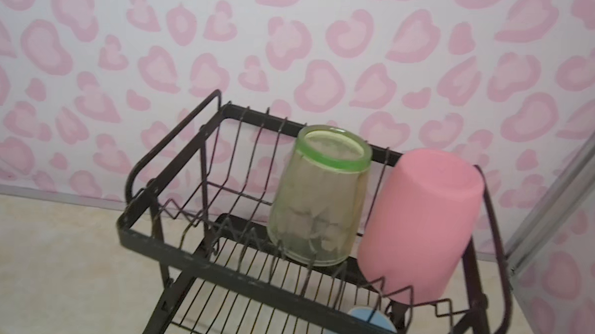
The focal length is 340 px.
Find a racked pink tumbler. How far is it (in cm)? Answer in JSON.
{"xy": [428, 202], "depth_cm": 23.4}
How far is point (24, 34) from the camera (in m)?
0.463
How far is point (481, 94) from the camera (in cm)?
46.0
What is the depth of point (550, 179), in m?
0.529
